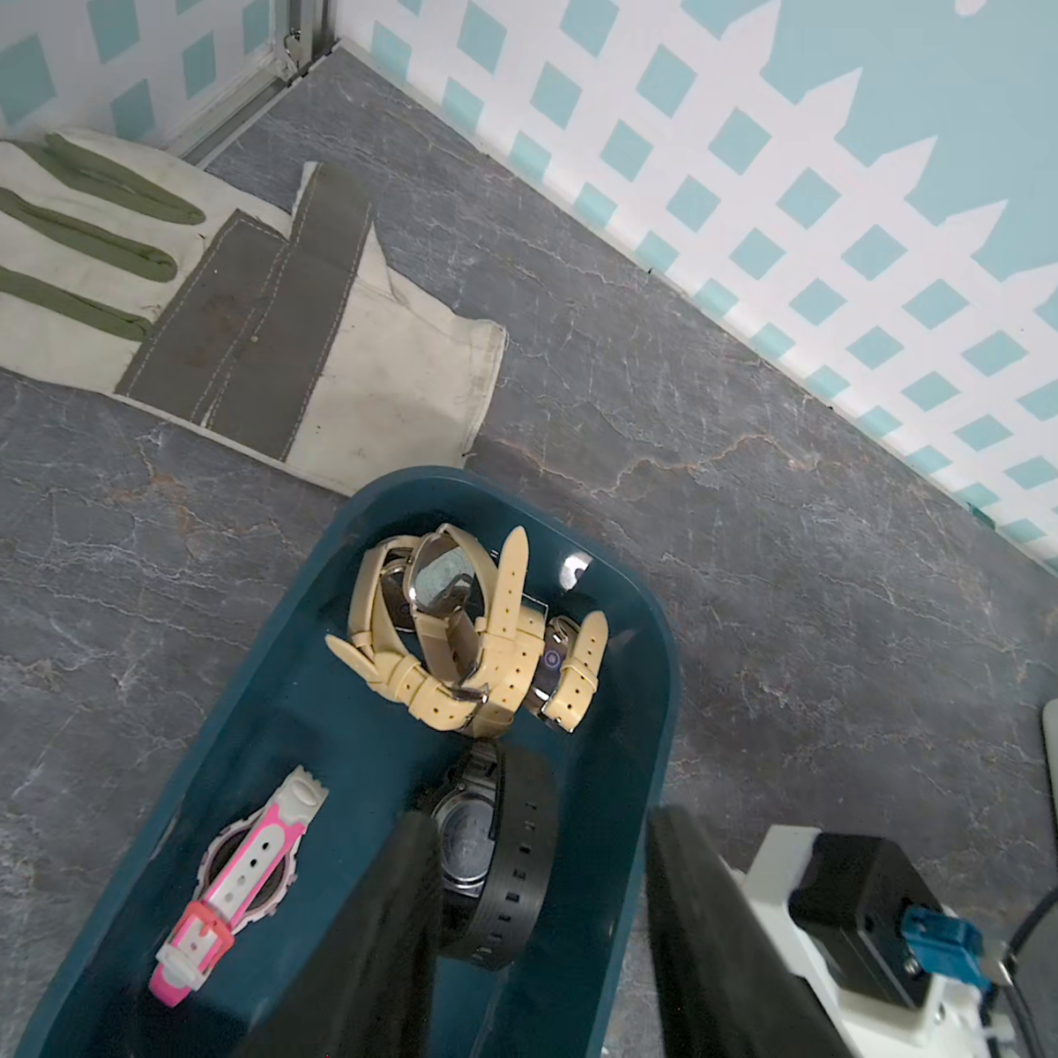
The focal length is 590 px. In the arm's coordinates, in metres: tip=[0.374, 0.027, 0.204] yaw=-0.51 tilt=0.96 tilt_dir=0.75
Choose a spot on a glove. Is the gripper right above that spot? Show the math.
Glove: at (142, 288)
Going straight down, the gripper lands at: (364, 817)
Error right in the picture ≈ -0.132 m
Error up in the picture ≈ 0.220 m
Picture right, in the arm's axes = (cos(yaw), sin(yaw)) = (cos(-0.51), sin(-0.51)) = (0.873, -0.488)
Picture up, in the arm's axes = (-sin(yaw), cos(yaw)) = (0.488, 0.873)
Move = error right × picture right + error up × picture up = -0.132 × (0.873, -0.488) + 0.220 × (0.488, 0.873) = (-0.008, 0.256) m
Goal = tip + move = (0.374, 0.027) + (-0.008, 0.256) = (0.366, 0.283) m
Length of the move = √((-0.008)² + 0.256²) = 0.256 m
Lined up (within 0.02 m)? 0.256 ≥ 0.02, so no
